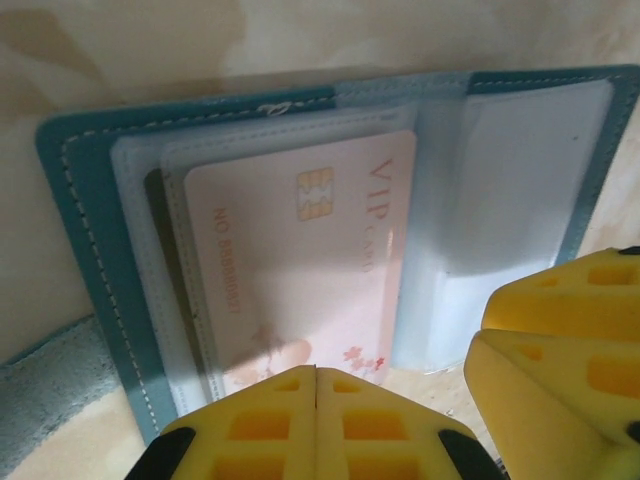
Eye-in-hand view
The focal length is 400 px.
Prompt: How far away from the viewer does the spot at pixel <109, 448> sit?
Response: 101 mm.

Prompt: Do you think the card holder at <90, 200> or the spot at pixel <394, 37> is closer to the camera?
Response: The card holder at <90, 200>.

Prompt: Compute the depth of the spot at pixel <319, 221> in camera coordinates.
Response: 91 mm.

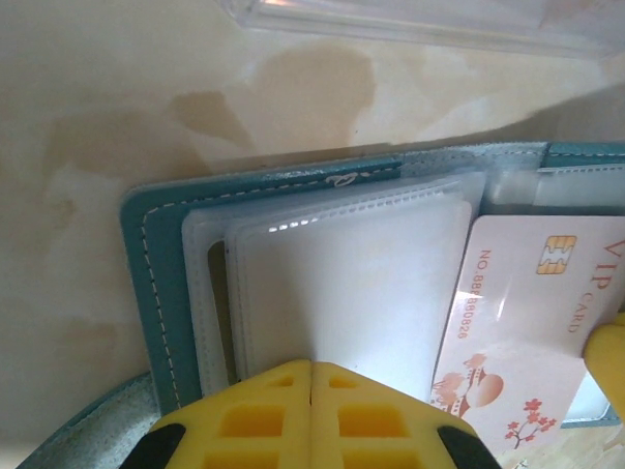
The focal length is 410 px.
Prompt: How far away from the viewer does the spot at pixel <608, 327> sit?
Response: 117 mm.

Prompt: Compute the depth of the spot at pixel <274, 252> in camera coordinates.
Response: 77 mm.

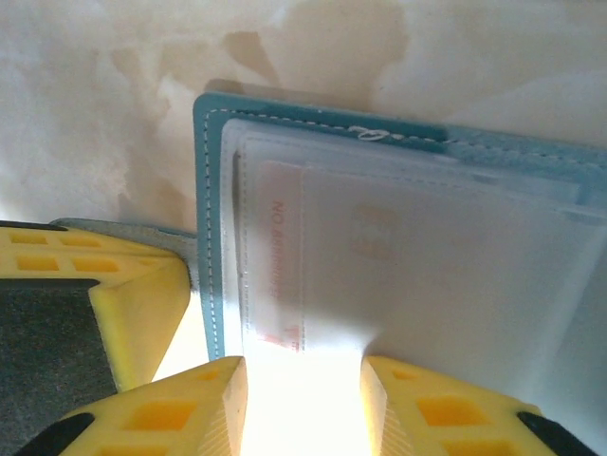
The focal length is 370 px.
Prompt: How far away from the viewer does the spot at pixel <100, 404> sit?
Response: 67 mm.

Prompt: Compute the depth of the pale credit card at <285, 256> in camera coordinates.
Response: 93 mm.

